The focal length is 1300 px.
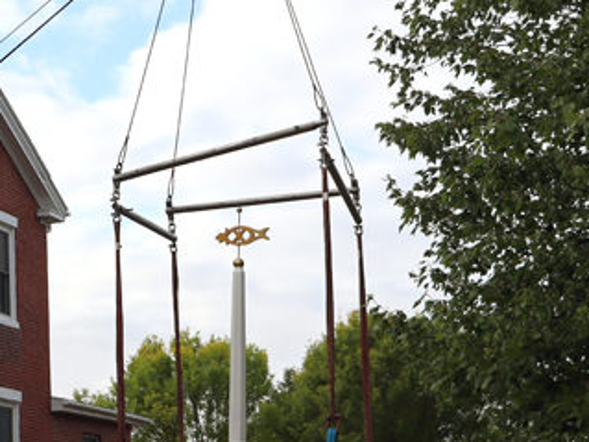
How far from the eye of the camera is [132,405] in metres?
65.1

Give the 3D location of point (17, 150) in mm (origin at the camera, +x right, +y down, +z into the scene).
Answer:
(-5496, -1392, 25548)

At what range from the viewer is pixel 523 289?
1358cm

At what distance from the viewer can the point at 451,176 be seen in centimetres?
1511

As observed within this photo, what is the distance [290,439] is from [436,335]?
1356 inches

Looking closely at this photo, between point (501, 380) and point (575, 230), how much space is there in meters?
1.73

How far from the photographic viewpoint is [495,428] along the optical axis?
48.7 ft

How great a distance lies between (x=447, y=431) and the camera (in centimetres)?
4277

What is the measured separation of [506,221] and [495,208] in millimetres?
184

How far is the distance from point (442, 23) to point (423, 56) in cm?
46

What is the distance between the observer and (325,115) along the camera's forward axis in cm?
1498

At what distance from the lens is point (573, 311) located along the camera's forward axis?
12978 mm

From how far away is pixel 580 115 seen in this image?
12.0 meters

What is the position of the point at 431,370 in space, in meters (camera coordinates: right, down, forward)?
(1.56, 1.72, 15.03)

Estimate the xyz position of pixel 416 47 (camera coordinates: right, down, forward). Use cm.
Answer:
(148, -211, 1602)

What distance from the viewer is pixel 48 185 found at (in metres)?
26.2

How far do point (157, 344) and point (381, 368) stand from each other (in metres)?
28.5
